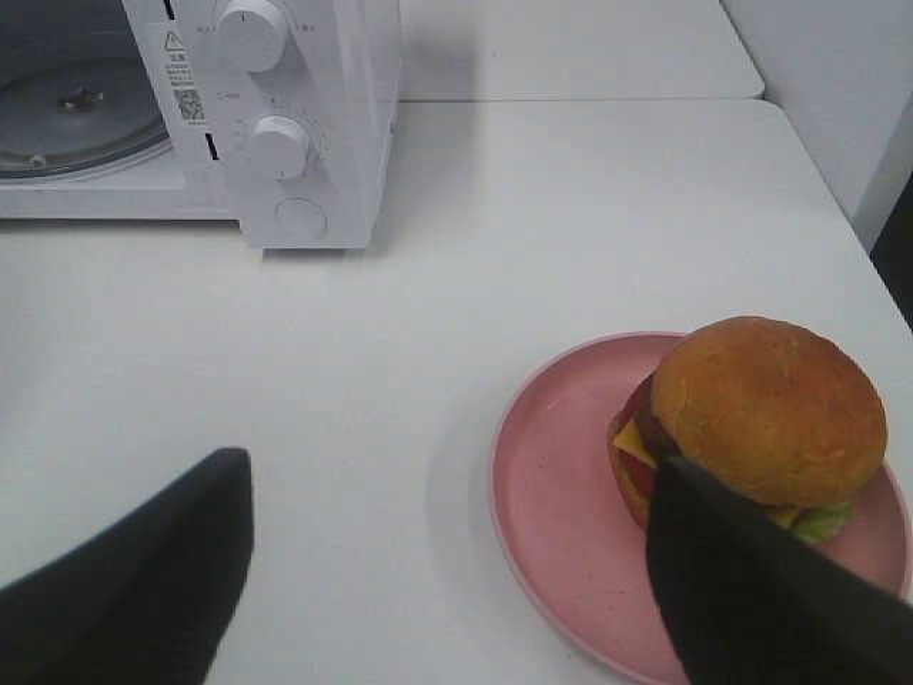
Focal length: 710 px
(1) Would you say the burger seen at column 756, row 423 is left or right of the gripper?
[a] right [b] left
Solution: a
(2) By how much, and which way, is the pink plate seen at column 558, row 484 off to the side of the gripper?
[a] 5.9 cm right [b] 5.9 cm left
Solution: a
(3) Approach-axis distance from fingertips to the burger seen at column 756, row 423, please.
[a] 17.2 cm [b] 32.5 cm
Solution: a
